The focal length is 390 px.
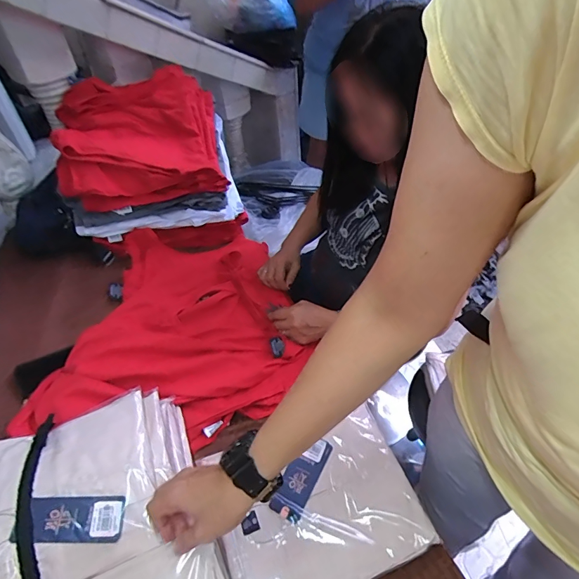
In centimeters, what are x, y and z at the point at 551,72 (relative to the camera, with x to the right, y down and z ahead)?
(12.2, -10.0, 18.1)

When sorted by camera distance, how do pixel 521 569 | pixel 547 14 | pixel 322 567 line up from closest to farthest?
pixel 547 14 < pixel 322 567 < pixel 521 569

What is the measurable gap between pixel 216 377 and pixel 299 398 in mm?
360

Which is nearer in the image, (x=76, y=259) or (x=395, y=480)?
(x=395, y=480)

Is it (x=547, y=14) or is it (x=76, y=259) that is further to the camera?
(x=76, y=259)

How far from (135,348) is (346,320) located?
49.9cm

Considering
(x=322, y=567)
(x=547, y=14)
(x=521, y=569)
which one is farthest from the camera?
(x=521, y=569)

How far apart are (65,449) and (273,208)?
3.108ft

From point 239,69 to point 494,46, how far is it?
4.366 feet

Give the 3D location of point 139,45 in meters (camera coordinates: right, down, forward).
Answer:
(-0.413, -0.672, 1.075)

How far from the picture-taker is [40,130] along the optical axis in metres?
2.14

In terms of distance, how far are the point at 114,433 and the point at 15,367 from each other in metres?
0.40

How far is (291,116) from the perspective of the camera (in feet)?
5.12

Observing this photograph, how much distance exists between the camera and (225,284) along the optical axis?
2.930 feet

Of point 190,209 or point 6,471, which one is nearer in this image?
point 6,471

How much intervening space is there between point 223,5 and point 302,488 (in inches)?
104.87

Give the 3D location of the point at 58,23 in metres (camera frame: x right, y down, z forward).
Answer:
(-0.561, -0.646, 0.949)

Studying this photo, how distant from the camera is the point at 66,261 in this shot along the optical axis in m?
0.99

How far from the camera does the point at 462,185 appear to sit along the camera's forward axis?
240 millimetres

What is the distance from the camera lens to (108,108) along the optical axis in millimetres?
1066

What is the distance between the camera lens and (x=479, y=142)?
221 millimetres

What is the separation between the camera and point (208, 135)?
44.33 inches

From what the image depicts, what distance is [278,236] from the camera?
4.015ft
